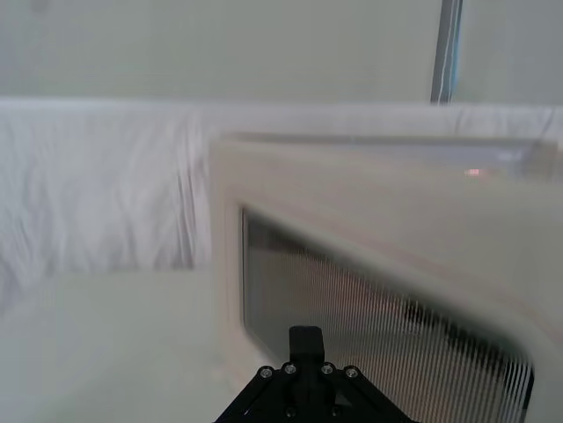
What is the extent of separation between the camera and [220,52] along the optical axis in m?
0.83

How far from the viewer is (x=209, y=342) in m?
0.44

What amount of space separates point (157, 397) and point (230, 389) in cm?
7.4

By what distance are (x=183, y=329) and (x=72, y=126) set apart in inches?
17.02

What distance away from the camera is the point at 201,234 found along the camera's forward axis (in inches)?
27.50

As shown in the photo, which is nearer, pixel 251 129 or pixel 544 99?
pixel 251 129

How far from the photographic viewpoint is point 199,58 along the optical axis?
830 mm

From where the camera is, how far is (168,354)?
0.42m

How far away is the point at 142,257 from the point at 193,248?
0.10 m

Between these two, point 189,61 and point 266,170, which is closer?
point 266,170

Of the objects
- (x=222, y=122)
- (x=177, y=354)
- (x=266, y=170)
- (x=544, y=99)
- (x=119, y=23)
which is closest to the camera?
(x=266, y=170)

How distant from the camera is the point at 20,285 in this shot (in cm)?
68.6

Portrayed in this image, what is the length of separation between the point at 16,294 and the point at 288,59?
782 mm

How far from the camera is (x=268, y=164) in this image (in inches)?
10.18

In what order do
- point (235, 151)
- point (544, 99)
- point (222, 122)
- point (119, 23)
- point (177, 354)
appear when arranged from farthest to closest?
point (544, 99)
point (119, 23)
point (222, 122)
point (177, 354)
point (235, 151)

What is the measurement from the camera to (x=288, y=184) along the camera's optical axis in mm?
241

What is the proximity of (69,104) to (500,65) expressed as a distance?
3.316 ft

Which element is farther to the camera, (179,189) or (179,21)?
(179,21)

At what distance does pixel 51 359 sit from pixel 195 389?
0.19 metres

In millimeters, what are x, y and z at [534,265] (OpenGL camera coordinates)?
(88, -19, -122)

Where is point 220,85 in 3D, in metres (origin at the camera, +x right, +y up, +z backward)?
(-0.156, 0.310, -0.852)

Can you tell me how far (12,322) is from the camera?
478 mm

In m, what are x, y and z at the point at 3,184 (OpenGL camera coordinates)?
(-0.521, 0.052, -0.643)
